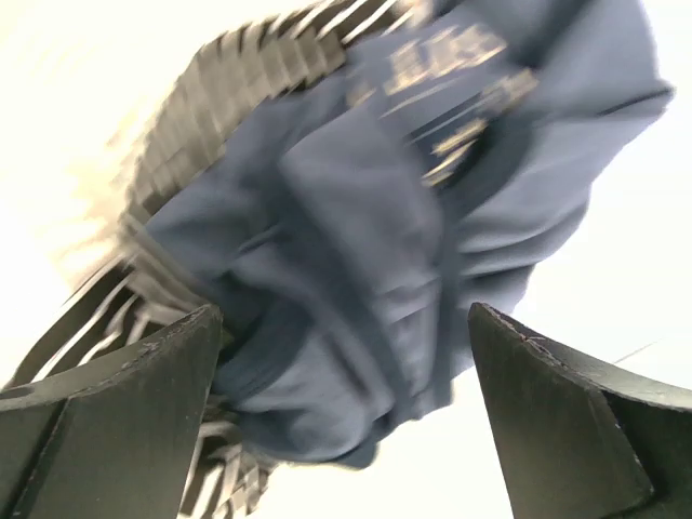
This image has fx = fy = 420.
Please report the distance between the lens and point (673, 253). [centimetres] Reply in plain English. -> Measured from the camera, point (673, 253) is 43.6 cm away.
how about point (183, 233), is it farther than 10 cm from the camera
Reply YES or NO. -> YES
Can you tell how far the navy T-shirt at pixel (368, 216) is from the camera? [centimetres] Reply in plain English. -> Looking through the camera, the navy T-shirt at pixel (368, 216) is about 18.9 cm away.
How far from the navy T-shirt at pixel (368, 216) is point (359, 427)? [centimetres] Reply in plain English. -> The Euclidean distance from point (359, 427) to the navy T-shirt at pixel (368, 216) measures 10.4 cm.
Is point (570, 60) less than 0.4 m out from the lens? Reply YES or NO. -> YES
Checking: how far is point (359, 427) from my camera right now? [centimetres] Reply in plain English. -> Point (359, 427) has a depth from the camera of 20.8 cm.
